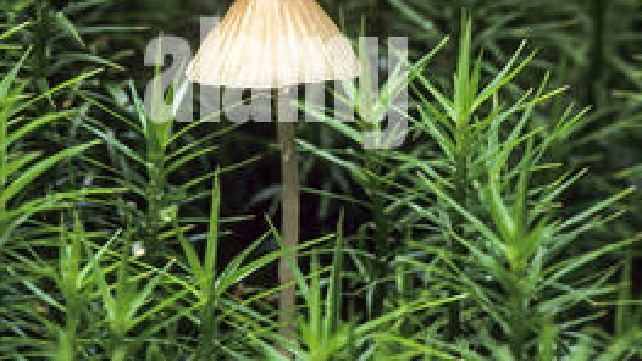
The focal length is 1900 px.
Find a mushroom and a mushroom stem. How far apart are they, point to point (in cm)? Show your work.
Mushroom: pixel (279, 62), depth ~ 22.3 cm
Mushroom stem: pixel (289, 230), depth ~ 22.7 cm
Difference in the image plane ~ 2.0 cm
Depth difference = 22.7 - 22.3 = 0.4 cm
Straight-line distance = sqrt(difference in the image plane**2 + depth difference**2) = sqrt(2.0**2 + 0.4**2) = 2.0 cm
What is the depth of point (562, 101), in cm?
26.7
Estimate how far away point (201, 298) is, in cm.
21.4
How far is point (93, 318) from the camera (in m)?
0.213
